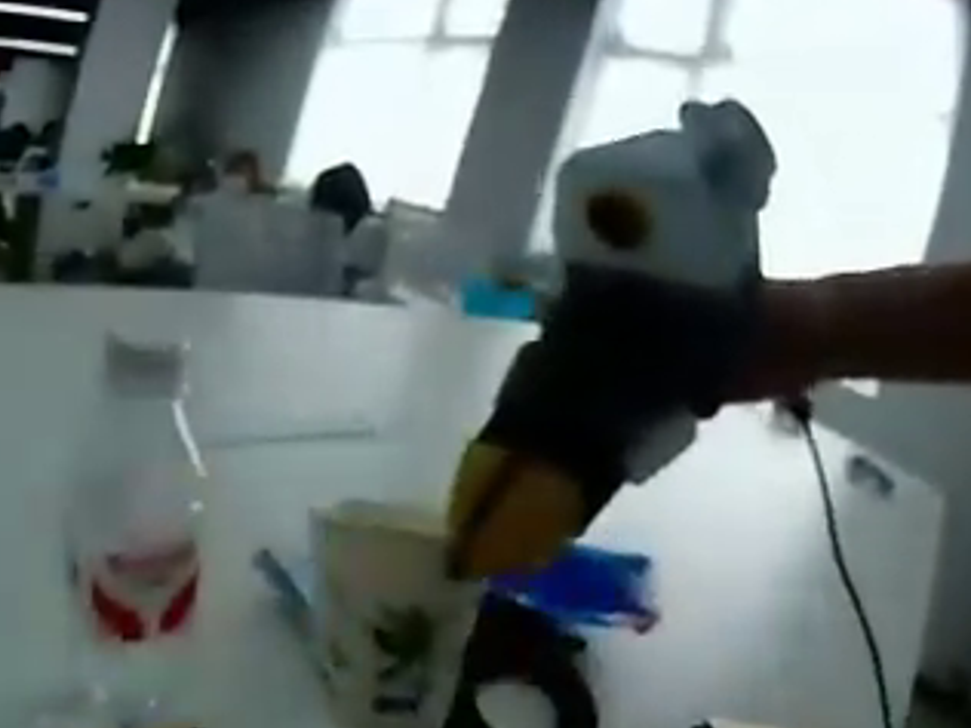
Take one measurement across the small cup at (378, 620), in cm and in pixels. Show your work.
True span ≈ 5.7 cm
Edge pixels: (314, 620), (474, 620)
Span in the image = 474 − 314 = 160 px
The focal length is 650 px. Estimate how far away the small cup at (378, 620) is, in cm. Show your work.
Distance from the camera = focal length × true span / span in the image = 650 × 5.7 / 160 = 23.2 cm
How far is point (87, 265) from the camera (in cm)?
257.7
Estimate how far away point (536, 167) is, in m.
2.883
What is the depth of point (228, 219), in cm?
161.7
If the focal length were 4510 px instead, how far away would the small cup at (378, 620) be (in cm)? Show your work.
Distance from the camera = focal length × true span / span in the image = 4510 × 5.7 / 160 = 160.7 cm
